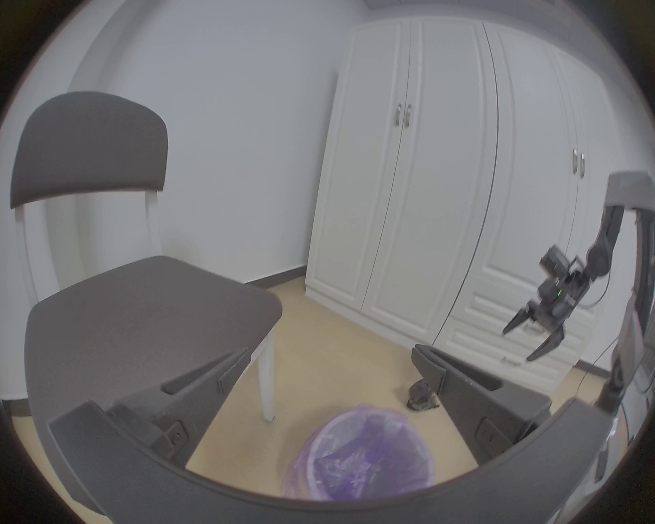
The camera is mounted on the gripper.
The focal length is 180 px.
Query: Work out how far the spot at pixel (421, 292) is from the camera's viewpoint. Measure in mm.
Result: 714 mm.
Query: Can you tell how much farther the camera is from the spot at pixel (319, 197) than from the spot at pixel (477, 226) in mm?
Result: 386 mm.
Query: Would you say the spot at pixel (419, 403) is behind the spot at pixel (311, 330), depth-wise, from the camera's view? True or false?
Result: False.
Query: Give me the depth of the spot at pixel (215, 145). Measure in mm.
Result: 587 mm.
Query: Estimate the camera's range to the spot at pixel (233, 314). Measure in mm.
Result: 220 mm.
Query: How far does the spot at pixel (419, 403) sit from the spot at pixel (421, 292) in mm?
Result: 445 mm.
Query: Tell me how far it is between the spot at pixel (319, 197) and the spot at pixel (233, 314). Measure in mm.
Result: 828 mm.
